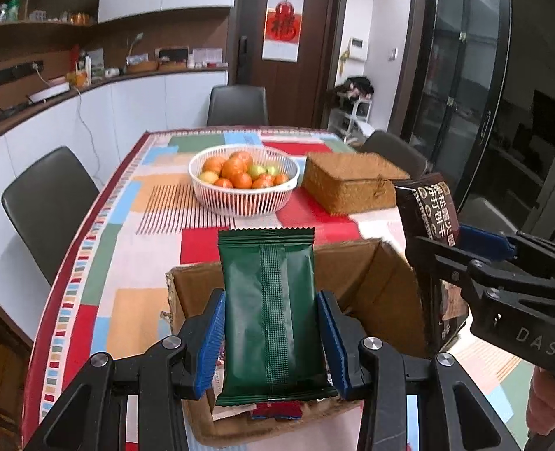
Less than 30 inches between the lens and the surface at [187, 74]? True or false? False
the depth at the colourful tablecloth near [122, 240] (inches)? I'd estimate 16.8 inches.
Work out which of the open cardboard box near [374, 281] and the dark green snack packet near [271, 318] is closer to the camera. The dark green snack packet.
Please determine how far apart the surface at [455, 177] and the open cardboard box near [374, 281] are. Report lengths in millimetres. 1520 millimetres
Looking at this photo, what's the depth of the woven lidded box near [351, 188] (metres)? Approximately 0.537 metres.
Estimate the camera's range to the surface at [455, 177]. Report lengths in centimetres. It's roughly 132.9 centimetres from the lens.
